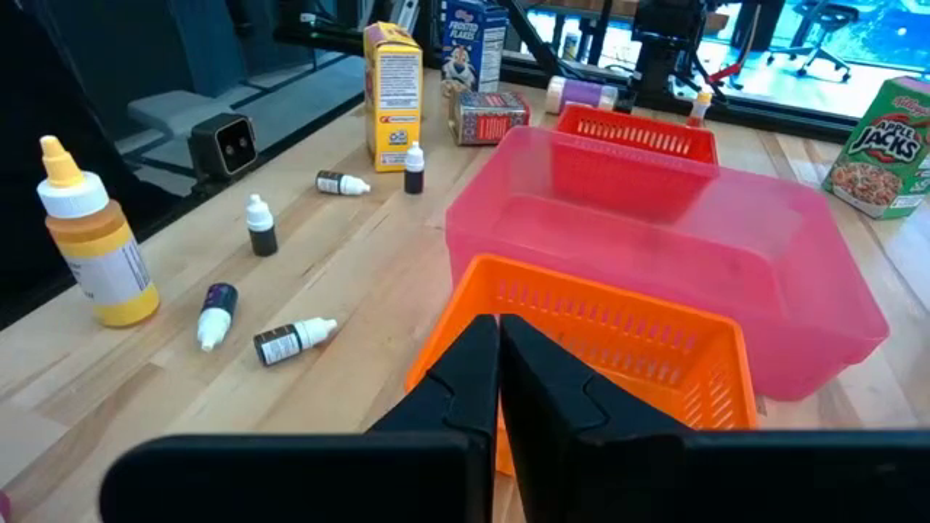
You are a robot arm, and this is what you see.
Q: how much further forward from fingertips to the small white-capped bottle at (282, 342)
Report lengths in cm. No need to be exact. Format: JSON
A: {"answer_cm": 15}
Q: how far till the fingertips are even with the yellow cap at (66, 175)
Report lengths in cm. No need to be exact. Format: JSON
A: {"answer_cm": 15}
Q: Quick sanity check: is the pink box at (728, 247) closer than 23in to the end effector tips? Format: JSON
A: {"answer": true}
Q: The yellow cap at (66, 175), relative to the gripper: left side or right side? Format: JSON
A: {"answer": "left"}
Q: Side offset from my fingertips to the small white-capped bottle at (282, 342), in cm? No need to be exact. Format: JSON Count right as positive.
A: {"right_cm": -12}
